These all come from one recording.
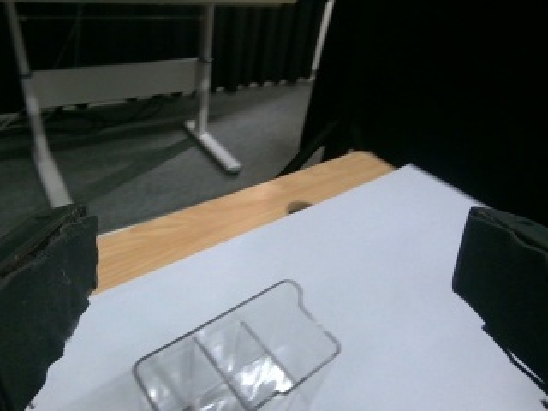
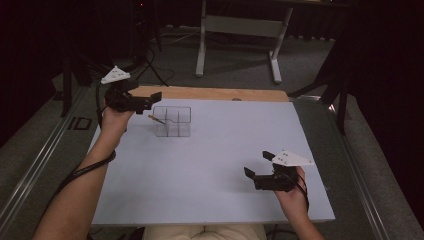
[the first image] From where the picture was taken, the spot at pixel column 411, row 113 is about 1.415 m away.
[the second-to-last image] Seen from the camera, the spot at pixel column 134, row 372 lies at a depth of 0.206 m.
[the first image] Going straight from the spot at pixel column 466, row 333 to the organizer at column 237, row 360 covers 0.265 m.
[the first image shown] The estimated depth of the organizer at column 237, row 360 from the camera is 0.272 m.
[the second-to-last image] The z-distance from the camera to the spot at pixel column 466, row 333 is 0.406 m.
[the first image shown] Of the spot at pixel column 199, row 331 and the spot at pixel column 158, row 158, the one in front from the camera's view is the spot at pixel column 199, row 331.
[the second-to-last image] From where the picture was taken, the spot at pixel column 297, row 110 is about 2.433 m away.
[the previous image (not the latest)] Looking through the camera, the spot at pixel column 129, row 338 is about 0.324 m away.
